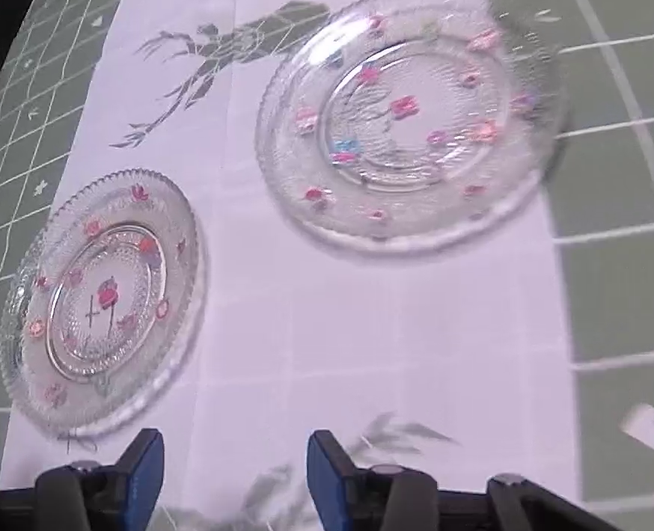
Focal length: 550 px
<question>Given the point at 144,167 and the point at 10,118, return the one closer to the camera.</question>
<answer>the point at 144,167</answer>
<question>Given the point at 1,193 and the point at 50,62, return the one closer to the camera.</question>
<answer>the point at 1,193</answer>
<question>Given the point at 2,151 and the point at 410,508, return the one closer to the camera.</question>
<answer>the point at 410,508</answer>
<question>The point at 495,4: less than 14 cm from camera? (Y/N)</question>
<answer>N</answer>
